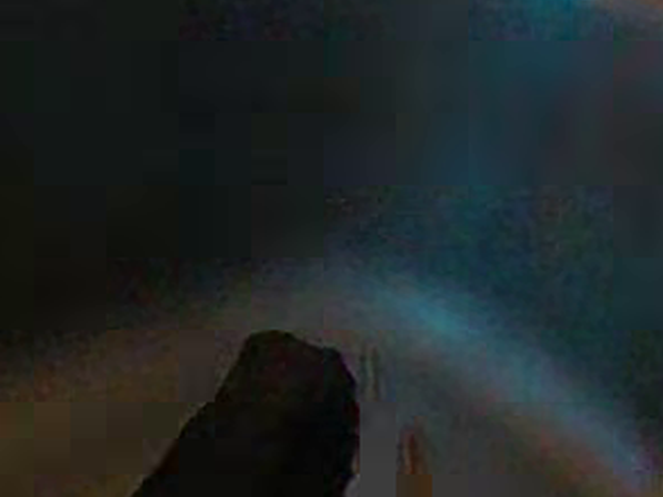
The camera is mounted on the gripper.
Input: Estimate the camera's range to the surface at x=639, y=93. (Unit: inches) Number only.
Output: 11.2
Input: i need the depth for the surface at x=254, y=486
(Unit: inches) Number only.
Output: 2.8
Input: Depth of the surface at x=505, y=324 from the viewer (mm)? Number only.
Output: 350
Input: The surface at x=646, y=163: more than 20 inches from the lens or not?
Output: No.
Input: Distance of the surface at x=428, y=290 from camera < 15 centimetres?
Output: No.
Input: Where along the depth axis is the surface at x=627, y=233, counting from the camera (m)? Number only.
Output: 0.305
